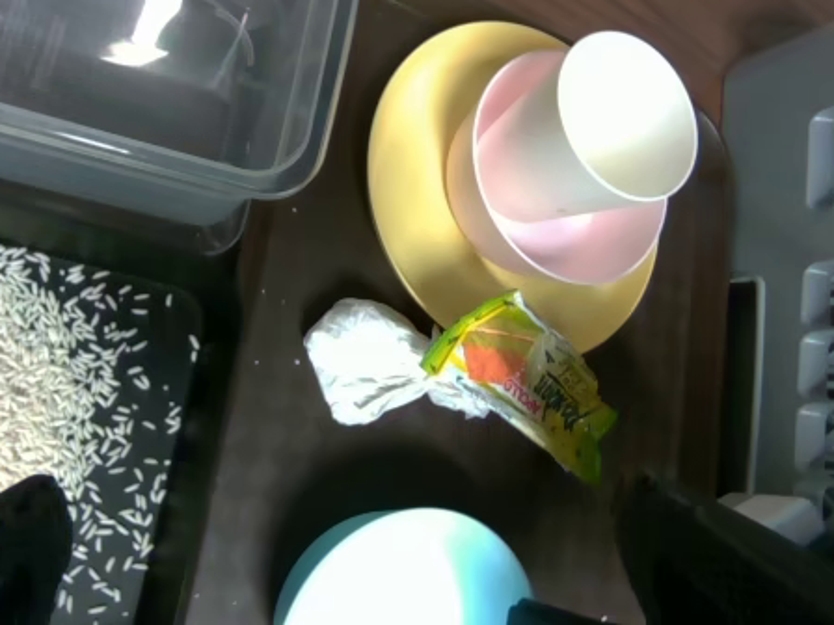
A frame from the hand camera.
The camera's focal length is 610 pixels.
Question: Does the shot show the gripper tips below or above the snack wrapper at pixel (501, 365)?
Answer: Below.

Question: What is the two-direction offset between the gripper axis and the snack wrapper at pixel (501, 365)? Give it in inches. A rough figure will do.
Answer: 3 inches right, 3 inches down.

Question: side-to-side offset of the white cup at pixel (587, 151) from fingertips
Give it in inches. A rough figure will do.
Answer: 4 inches right.

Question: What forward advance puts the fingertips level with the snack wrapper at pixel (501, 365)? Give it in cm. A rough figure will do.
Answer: 17 centimeters.

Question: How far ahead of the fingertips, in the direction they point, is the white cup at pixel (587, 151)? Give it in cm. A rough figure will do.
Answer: 19 centimeters.

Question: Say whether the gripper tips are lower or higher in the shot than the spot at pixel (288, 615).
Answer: Higher.

